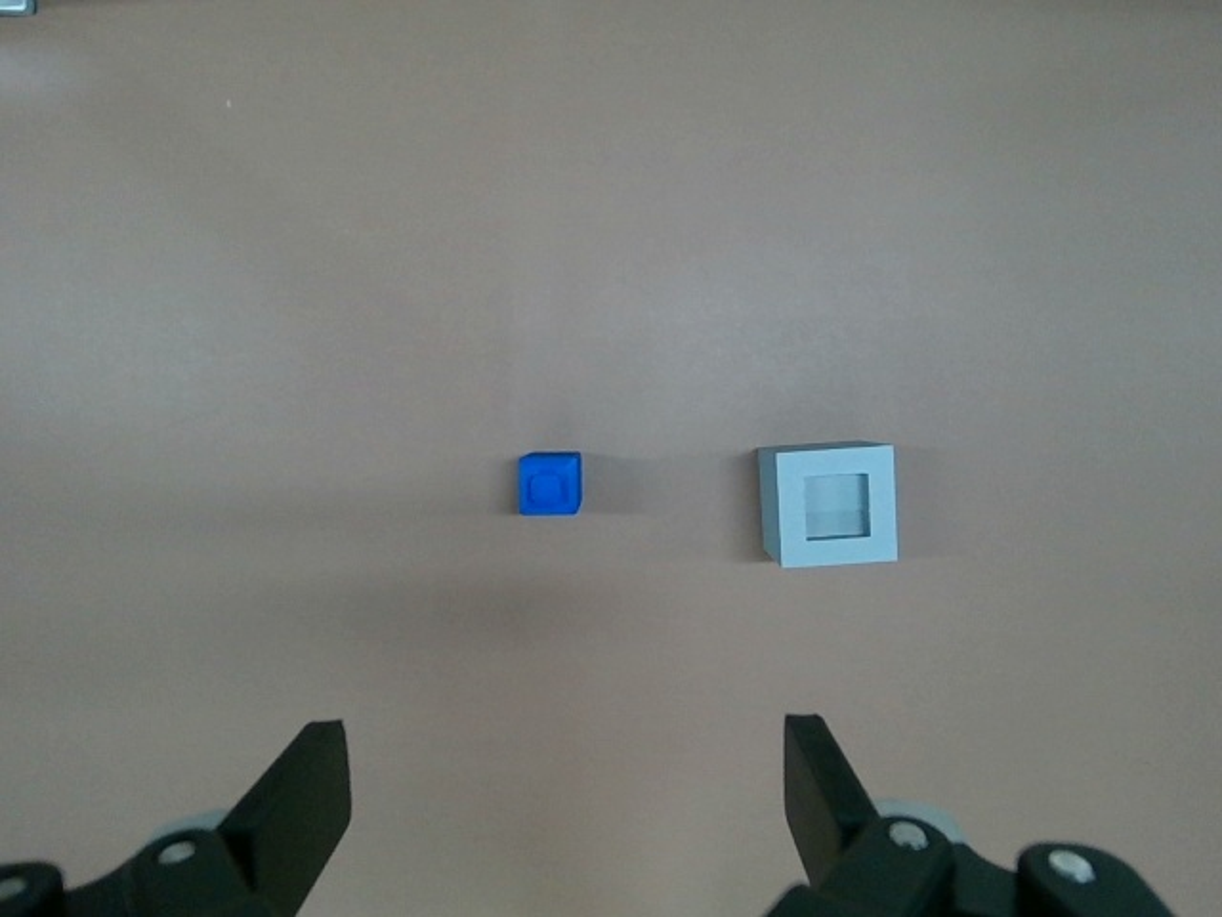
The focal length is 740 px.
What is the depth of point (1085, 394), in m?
0.636
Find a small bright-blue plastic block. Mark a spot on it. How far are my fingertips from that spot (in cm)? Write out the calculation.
Where the fingertips would meet: at (573, 712), depth: about 15.5 cm
Small bright-blue plastic block: at (548, 476), depth: about 57.5 cm
Ahead = object depth - fingertip depth = 57.5 - 15.5 = 42.0 cm
Right of the fingertips: about -4.5 cm
Down from the fingertips: about -4.0 cm
Total distance = sqrt(ahead^2 + right^2 + down^2) = sqrt(42.0^2 + (-4.5)^2 + (-4.0)^2) = 42.4 cm
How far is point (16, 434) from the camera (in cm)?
65.3
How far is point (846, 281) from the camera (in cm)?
63.2
